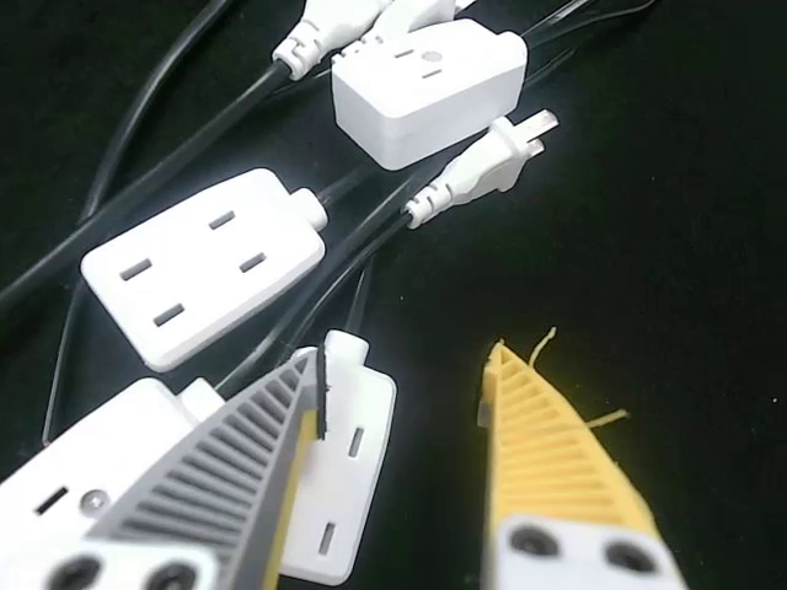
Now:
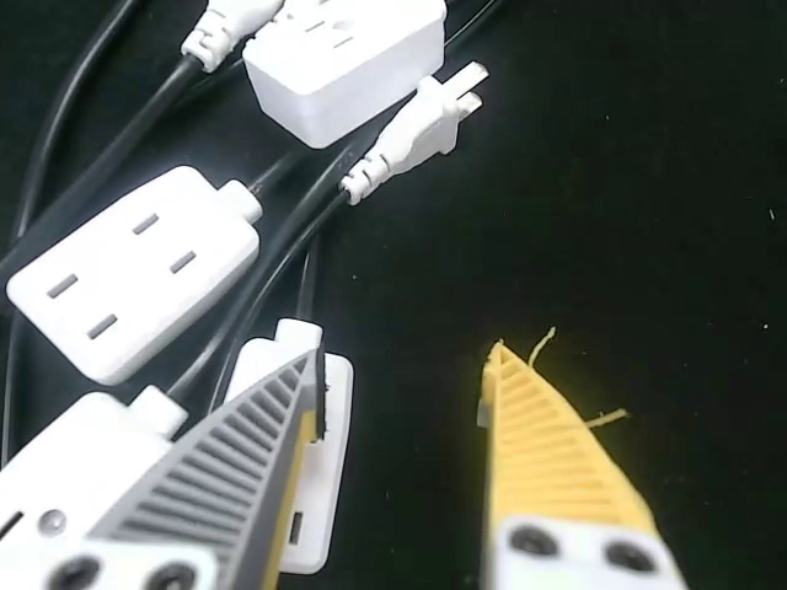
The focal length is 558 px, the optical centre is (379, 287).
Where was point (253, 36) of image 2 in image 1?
[340, 51]
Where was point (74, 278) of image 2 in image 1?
[148, 263]
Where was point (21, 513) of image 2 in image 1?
[65, 489]
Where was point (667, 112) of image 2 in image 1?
[712, 181]
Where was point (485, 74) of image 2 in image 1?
[554, 123]
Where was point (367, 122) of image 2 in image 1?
[438, 151]
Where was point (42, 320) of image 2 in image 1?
[111, 300]
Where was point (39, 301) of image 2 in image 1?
[111, 281]
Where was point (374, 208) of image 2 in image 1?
[429, 233]
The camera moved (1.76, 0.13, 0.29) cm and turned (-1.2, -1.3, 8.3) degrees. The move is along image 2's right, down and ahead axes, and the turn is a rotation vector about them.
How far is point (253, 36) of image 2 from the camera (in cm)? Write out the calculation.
Match in image 1: (340, 51)
Lens distortion: small
With the camera's turn undone = (340, 51) rotated by (1.2, 1.3, -8.3) degrees = (318, 45)
Disparity in x = 318 − 253 = 65 px
Pixels from centre = 318 − 379 = -61 px
Depth = (focal length × move right − pixels from centre × move ahead) ÷ disparity = (558 × 1.76 − (-61) × 0.29) ÷ 65 = (982.08 − (-17.69)) ÷ 65 = 999.77 ÷ 65 = 15.4 cm
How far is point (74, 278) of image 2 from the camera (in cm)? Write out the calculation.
Match in image 1: (148, 263)
Lens distortion: small
With the camera's turn undone = (148, 263) rotated by (1.2, 1.3, -8.3) degrees = (161, 284)
Disparity in x = 161 − 74 = 87 px
Pixels from centre = 161 − 379 = -218 px
Depth = (focal length × move right − pixels from centre × move ahead) ÷ disparity = (558 × 1.76 − (-218) × 0.29) ÷ 87 = (982.08 − (-63.22)) ÷ 87 = 1045.3 ÷ 87 = 12.0 cm
